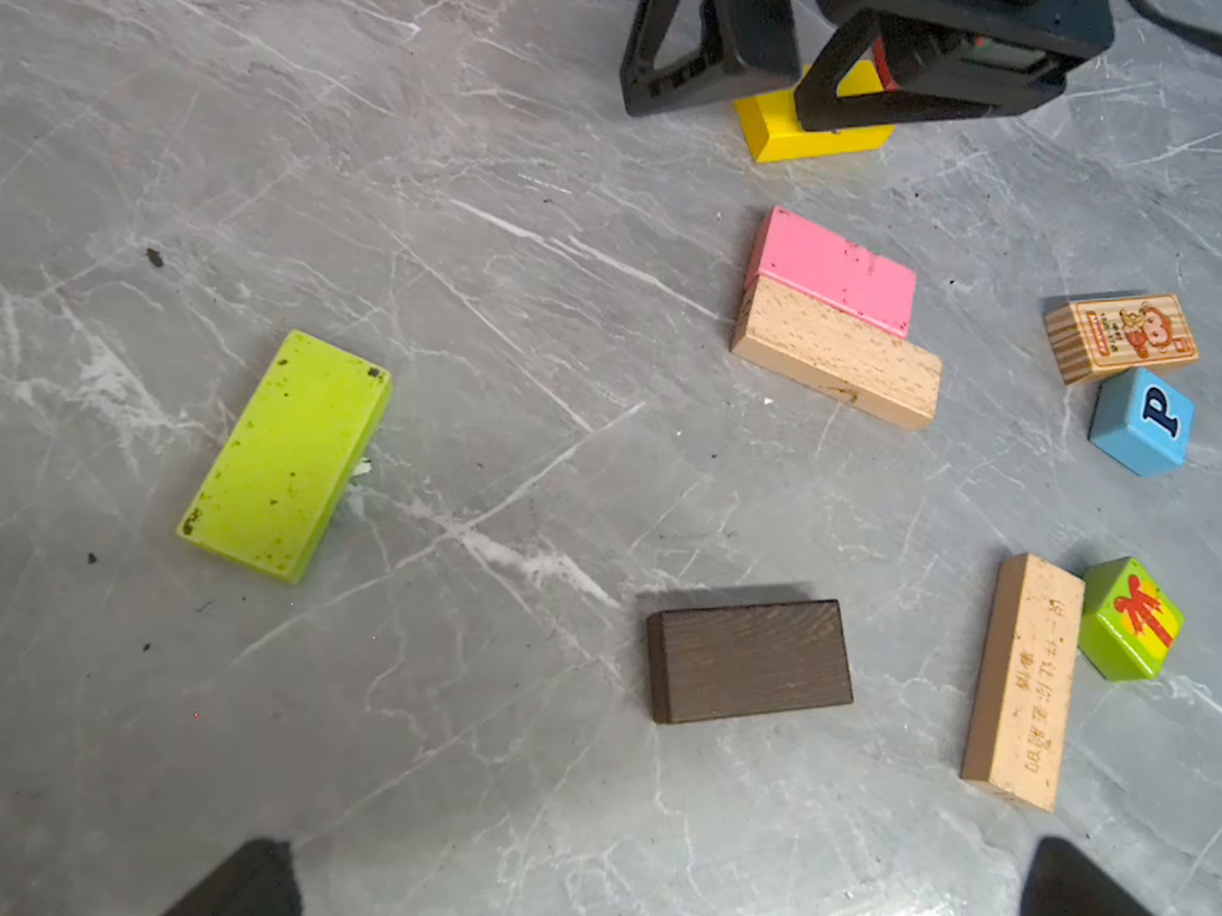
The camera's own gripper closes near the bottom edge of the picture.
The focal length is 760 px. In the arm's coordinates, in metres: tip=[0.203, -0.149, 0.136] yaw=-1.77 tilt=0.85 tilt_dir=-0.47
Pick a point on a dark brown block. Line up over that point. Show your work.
Dark brown block: pixel (758, 658)
Where the gripper would land: (517, 809)
Error right in the picture: about 0.067 m
Error up in the picture: about 0.038 m
Picture right, in the arm's axes = (cos(yaw), sin(yaw)) = (cos(-1.77), sin(-1.77)) = (-0.198, -0.980)
Picture up, in the arm's axes = (-sin(yaw), cos(yaw)) = (0.980, -0.198)
Move = error right * picture right + error up * picture up = 0.067 * (-0.198, -0.980) + 0.038 * (0.980, -0.198) = (0.024, -0.073) m
New position = tip + move = (0.203, -0.149) + (0.024, -0.073) = (0.227, -0.222) m
Length of the move = sqrt(0.024^2 + (-0.073)^2) = 0.077 m
Lined up to begin with (within 0.02 m)? 0.077 >= 0.02, so no
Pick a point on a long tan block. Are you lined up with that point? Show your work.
Long tan block: pixel (795, 335)
Where the gripper would land: (517, 809)
Error right in the picture: about 0.086 m
Error up in the picture: about 0.141 m
Picture right, in the arm's axes = (cos(yaw), sin(yaw)) = (cos(-1.77), sin(-1.77)) = (-0.198, -0.980)
Picture up, in the arm's axes = (-sin(yaw), cos(yaw)) = (0.980, -0.198)
Move = error right * picture right + error up * picture up = 0.086 * (-0.198, -0.980) + 0.141 * (0.980, -0.198) = (0.121, -0.112) m
New position = tip + move = (0.203, -0.149) + (0.121, -0.112) = (0.324, -0.261) m
Length of the move = sqrt(0.121^2 + (-0.112)^2) = 0.165 m
Lined up (within 0.02 m)? 0.165 >= 0.02, so no
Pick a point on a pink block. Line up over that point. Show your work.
Pink block: pixel (803, 255)
Where the gripper would land: (517, 809)
Error right in the picture: about 0.091 m
Error up in the picture: about 0.170 m
Picture right, in the arm's axes = (cos(yaw), sin(yaw)) = (cos(-1.77), sin(-1.77)) = (-0.198, -0.980)
Picture up, in the arm's axes = (-sin(yaw), cos(yaw)) = (0.980, -0.198)
Move = error right * picture right + error up * picture up = 0.091 * (-0.198, -0.980) + 0.170 * (0.980, -0.198) = (0.149, -0.123) m
New position = tip + move = (0.203, -0.149) + (0.149, -0.123) = (0.352, -0.272) m
Length of the move = sqrt(0.149^2 + (-0.123)^2) = 0.193 m
Lined up to begin with (within 0.02 m)? 0.193 >= 0.02, so no
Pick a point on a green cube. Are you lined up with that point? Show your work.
Green cube: pixel (1132, 620)
Where the gripper would land: (517, 809)
Error right in the picture: about 0.206 m
Error up in the picture: about 0.052 m
Picture right, in the arm's axes = (cos(yaw), sin(yaw)) = (cos(-1.77), sin(-1.77)) = (-0.198, -0.980)
Picture up, in the arm's axes = (-sin(yaw), cos(yaw)) = (0.980, -0.198)
Move = error right * picture right + error up * picture up = 0.206 * (-0.198, -0.980) + 0.052 * (0.980, -0.198) = (0.010, -0.212) m
New position = tip + move = (0.203, -0.149) + (0.010, -0.212) = (0.213, -0.361) m
Length of the move = sqrt(0.010^2 + (-0.212)^2) = 0.212 m
Lined up (within 0.02 m)? 0.212 >= 0.02, so no
